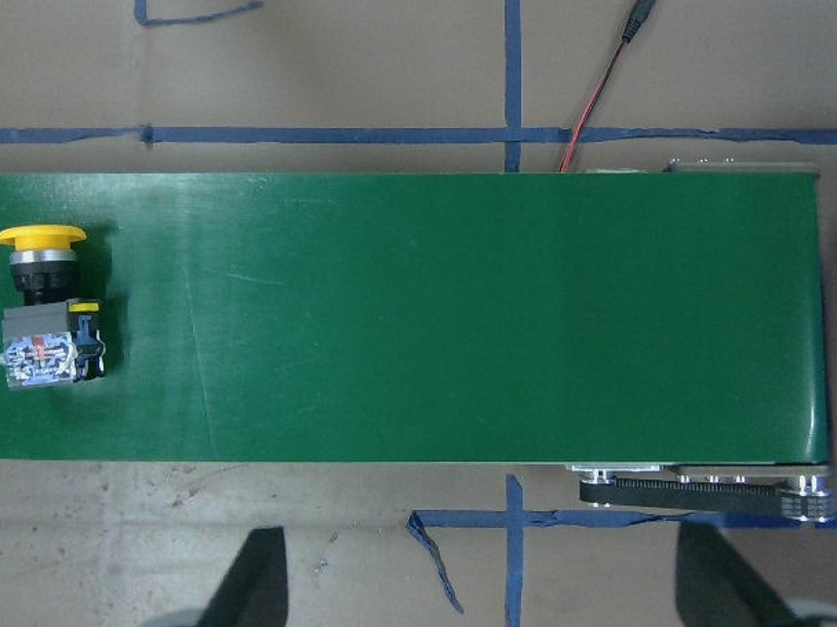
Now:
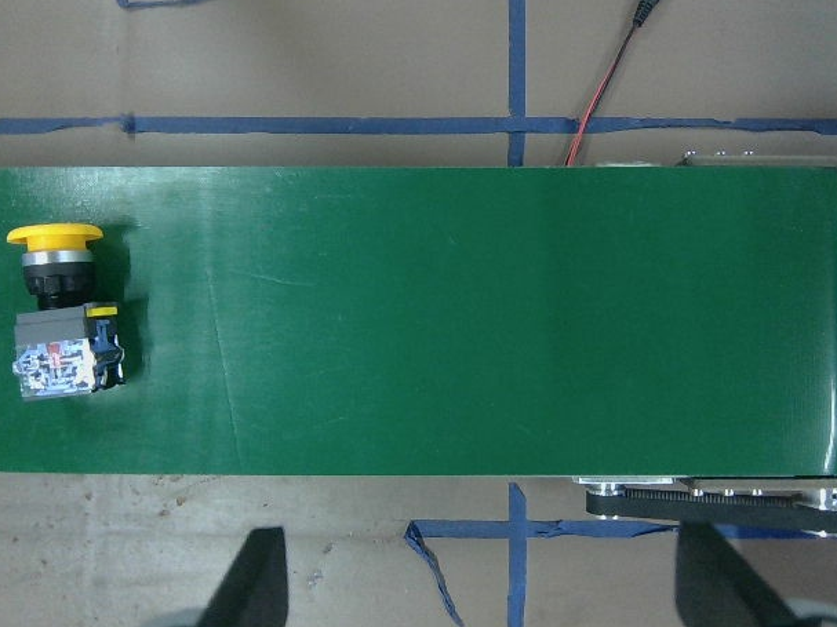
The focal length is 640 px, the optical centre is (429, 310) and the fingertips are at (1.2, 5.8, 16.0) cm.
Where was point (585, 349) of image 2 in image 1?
[573, 343]
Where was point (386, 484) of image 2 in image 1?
[388, 476]
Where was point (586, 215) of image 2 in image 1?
[576, 218]
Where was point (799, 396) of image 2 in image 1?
[779, 387]
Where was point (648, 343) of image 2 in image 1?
[634, 338]
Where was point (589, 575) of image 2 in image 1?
[584, 563]
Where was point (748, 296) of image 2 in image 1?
[729, 294]
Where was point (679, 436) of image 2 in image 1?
[665, 425]
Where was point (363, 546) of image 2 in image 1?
[367, 535]
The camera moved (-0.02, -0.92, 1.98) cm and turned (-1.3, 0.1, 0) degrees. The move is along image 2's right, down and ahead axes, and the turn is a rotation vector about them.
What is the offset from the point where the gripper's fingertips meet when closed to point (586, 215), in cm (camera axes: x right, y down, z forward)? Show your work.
In image 1: (576, 218)
Lens distortion: small
Without the rotation = (576, 218) rotated by (1.3, -0.1, 0) degrees = (575, 203)
Shift in y = 203 - 215 = -12 px
Pixels from centre = 203 - 310 = -107 px
Depth = (focal length * move down - pixels from centre * move ahead) / shift = (640 * (-0.92) - (-107) * 1.98) / (-12) = (-588.8 - (-211.86)) / (-12) = -376.94 / (-12) = 31.4 cm
Right of the camera = (x - centre x) * depth / focal length = (586 - 429) * 31.4 / 640 = 7.7 cm
Down from the camera = (y - centre y) * depth / focal length = (215 - 310) * 31.4 / 640 = -4.7 cm
Offset = (right, down, depth) - fingertips = (7.7, -4.7, 31.4) - (1.2, 5.8, 16.0) = (6.5, -10.5, 15.4) cm
If I closed now, would that point be between the fingertips? no
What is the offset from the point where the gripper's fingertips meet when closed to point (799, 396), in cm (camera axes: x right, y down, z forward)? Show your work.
In image 1: (779, 387)
Lens distortion: small
Without the rotation = (779, 387) rotated by (1.3, -0.1, 0) degrees = (777, 372)
Shift in y = 372 - 396 = -24 px
Pixels from centre = 372 - 310 = 62 px
Depth = (focal length * move down - pixels from centre * move ahead) / shift = (640 * (-0.92) - 62 * 1.98) / (-24) = (-588.8 - 122.76) / (-24) = -711.56 / (-24) = 29.6 cm
Right of the camera = (x - centre x) * depth / focal length = (799 - 429) * 29.6 / 640 = 17.1 cm
Down from the camera = (y - centre y) * depth / focal length = (396 - 310) * 29.6 / 640 = 4.0 cm
Offset = (right, down, depth) - fingertips = (17.1, 4.0, 29.6) - (1.2, 5.8, 16.0) = (15.9, -1.8, 13.6) cm
If I closed now, would that point be between the fingertips? no
